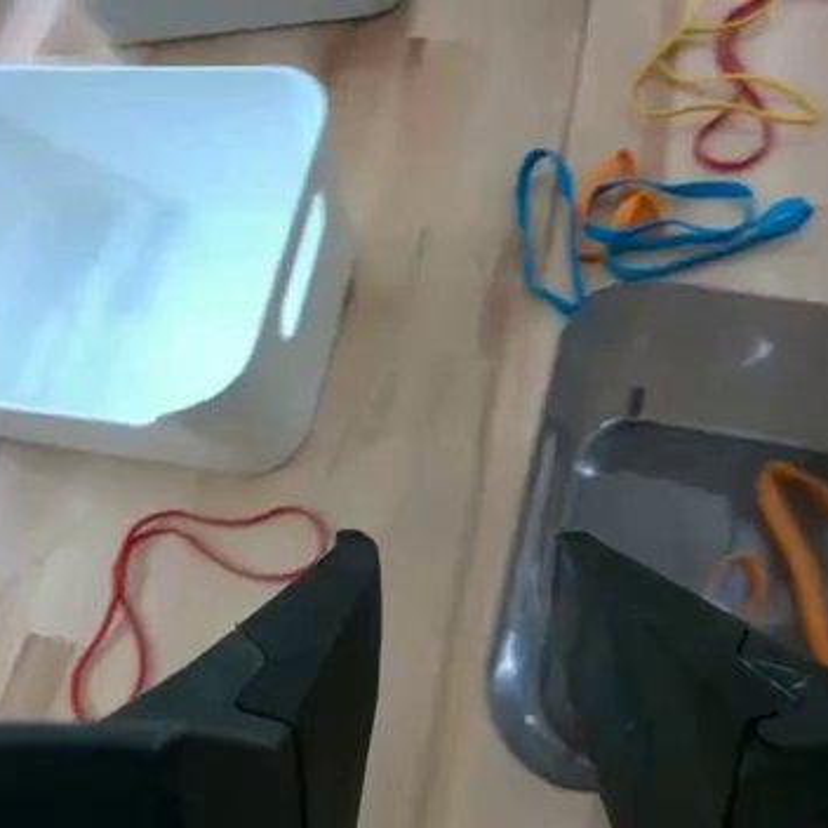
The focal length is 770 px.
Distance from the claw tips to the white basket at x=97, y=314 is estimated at 28.9cm.
